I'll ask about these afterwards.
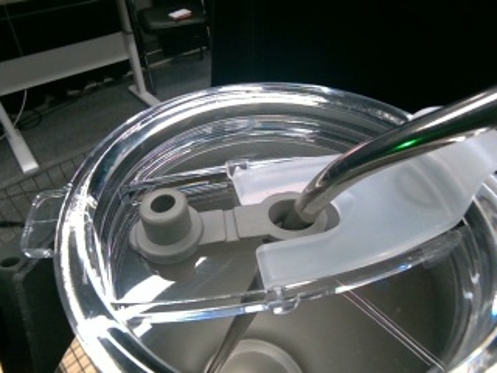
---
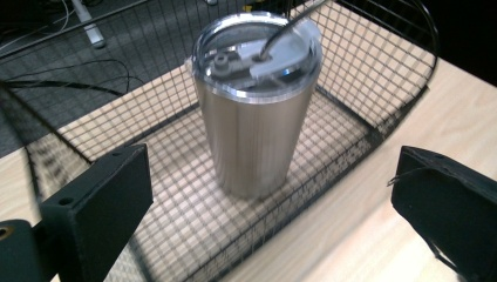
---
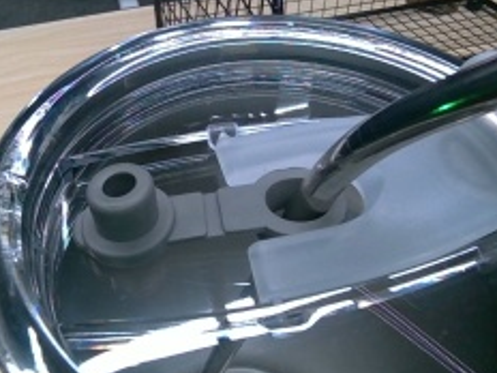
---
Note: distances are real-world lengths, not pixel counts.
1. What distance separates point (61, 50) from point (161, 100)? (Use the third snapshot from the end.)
Just about 1.9 feet.
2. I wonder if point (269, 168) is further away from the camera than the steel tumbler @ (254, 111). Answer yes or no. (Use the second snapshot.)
yes
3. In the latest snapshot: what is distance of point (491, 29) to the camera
It's 1.4 feet away.
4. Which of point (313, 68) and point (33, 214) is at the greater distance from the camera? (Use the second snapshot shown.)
It's point (33, 214).
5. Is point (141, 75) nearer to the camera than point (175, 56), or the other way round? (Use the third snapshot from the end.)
Point (141, 75) is in front.
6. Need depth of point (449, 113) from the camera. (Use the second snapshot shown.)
1.2 feet.
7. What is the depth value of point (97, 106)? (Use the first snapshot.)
6.6 feet or so.
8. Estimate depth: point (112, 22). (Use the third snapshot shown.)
Maybe 1.3 feet.
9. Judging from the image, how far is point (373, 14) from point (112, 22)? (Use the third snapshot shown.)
~0.8 feet
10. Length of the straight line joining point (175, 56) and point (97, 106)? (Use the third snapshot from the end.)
approx 2.5 feet
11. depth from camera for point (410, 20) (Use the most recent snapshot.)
About 1.4 feet.
